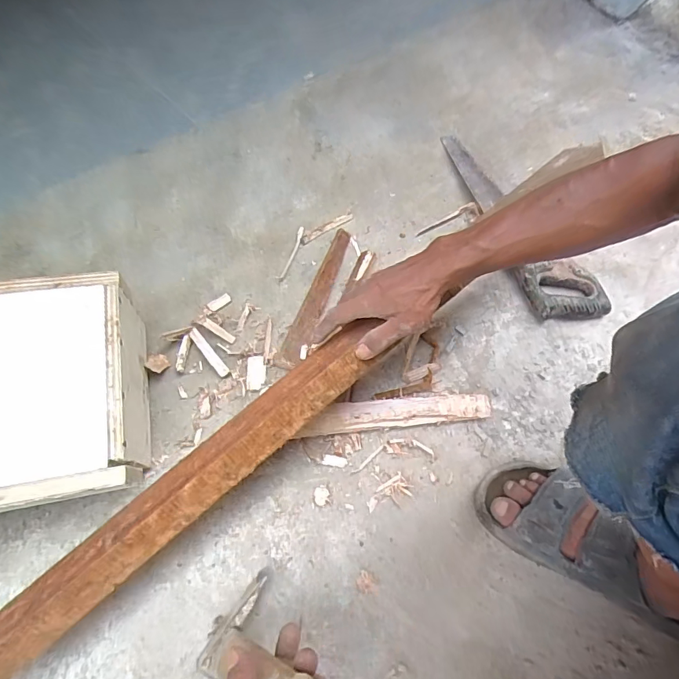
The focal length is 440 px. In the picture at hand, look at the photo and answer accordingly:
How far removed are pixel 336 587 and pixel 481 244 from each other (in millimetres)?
398

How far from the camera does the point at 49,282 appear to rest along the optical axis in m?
0.509

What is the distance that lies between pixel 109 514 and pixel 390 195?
26.06 inches

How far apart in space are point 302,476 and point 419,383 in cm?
20.2

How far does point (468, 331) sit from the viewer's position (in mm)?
674

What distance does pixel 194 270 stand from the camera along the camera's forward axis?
689mm

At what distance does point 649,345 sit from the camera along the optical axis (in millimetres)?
221

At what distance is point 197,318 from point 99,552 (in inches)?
13.59

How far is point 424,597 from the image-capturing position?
483 mm

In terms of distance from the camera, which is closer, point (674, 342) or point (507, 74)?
point (674, 342)

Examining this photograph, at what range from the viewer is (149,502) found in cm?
42.2

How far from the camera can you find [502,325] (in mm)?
680

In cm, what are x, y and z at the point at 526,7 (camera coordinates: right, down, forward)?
(47.5, -84.1, 111.0)

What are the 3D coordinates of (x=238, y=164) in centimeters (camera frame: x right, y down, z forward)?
(-17.6, -30.5, 76.5)

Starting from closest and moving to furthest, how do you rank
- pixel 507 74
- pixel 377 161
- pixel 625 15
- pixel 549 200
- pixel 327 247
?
pixel 549 200, pixel 327 247, pixel 377 161, pixel 507 74, pixel 625 15

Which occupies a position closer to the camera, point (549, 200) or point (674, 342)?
point (674, 342)

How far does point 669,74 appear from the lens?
3.580 feet

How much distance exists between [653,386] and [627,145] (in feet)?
3.267

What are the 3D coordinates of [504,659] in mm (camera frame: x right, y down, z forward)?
(170, 329, 451)

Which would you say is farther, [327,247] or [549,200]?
[327,247]

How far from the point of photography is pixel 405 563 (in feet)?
1.645

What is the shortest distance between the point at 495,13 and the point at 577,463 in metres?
1.216

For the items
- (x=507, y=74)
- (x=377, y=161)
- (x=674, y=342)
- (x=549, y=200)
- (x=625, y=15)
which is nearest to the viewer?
(x=674, y=342)
